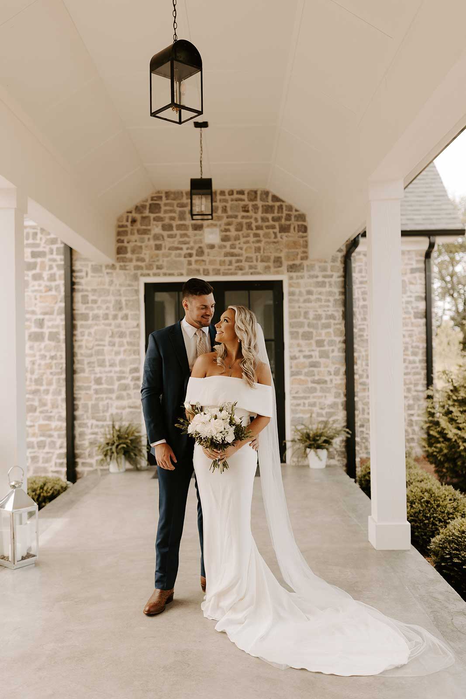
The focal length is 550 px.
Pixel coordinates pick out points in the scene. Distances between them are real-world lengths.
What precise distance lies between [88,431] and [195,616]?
498 cm

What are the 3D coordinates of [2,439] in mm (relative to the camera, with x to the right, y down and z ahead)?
(-1736, 680, 4129)

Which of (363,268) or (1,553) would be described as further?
(363,268)

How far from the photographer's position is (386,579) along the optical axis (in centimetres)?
364

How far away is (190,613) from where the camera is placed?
318cm

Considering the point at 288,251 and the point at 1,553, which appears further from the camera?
the point at 288,251

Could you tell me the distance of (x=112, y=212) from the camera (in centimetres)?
749

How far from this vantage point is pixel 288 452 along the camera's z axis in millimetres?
7820

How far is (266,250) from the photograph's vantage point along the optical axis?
25.8ft

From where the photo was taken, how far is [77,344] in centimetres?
783

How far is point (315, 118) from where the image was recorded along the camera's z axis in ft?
15.5

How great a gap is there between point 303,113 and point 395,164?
1256 millimetres

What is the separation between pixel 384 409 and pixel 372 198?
5.49ft

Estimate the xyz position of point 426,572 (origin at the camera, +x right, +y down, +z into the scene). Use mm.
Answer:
(1322, 1524, 3750)

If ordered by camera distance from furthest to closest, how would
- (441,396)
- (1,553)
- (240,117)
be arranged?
(441,396) → (240,117) → (1,553)

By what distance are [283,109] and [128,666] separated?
4507mm

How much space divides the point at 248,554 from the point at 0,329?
251cm

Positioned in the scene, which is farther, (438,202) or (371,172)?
(438,202)

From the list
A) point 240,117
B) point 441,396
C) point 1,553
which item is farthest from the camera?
point 441,396

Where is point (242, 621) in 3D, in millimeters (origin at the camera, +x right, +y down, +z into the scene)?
(49, 1451, 2926)

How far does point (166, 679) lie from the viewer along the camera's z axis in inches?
99.1

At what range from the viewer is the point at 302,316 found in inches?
309

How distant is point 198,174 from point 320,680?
6.09 m
